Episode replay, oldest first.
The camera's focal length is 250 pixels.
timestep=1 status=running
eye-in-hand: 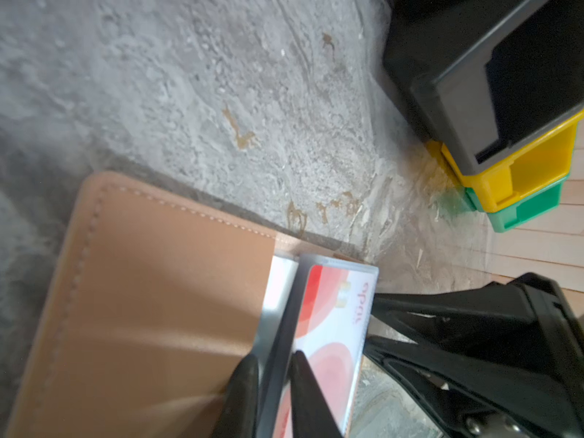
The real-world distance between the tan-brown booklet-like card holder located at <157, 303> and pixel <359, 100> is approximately 12.7 centimetres.
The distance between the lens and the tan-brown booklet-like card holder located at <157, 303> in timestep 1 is 5.9 centimetres.
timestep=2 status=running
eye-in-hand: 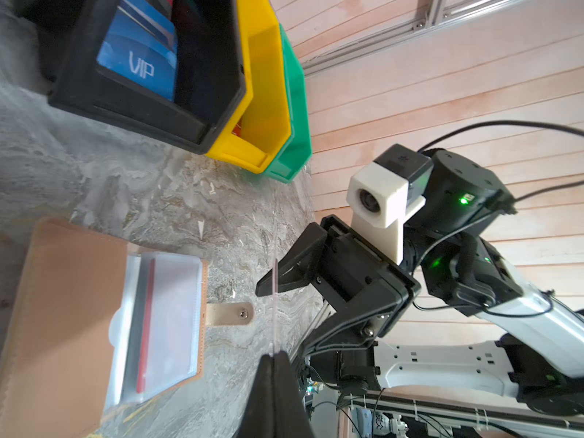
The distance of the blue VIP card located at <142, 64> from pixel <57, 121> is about 7.6 centimetres.
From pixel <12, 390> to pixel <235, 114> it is 21.5 centimetres.
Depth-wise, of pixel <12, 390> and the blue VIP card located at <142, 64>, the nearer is pixel <12, 390>.
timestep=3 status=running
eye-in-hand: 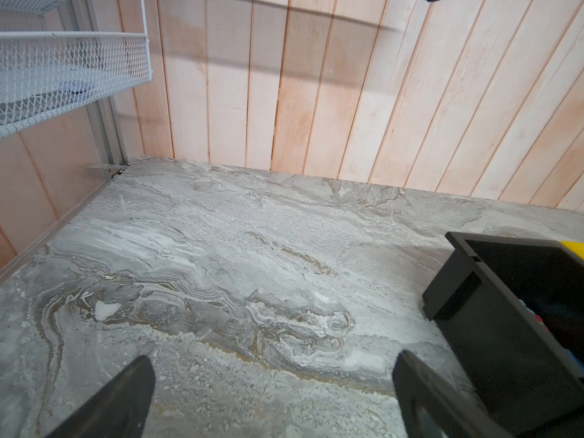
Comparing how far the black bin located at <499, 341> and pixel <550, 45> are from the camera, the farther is pixel <550, 45>.
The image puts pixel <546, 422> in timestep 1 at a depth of 10.7 centimetres.
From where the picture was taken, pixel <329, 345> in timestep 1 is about 11.1 centimetres away.
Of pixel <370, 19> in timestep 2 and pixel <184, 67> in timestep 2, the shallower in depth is pixel <184, 67> in timestep 2.
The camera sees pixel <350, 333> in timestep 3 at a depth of 23.0 centimetres.
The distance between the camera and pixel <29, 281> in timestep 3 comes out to 20.9 centimetres.
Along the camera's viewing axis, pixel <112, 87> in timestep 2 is 13.3 centimetres out.
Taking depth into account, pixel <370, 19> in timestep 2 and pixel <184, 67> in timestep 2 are 70.9 centimetres apart.
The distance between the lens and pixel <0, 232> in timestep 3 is 25.9 centimetres.
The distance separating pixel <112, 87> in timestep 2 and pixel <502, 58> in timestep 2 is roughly 92.7 centimetres.
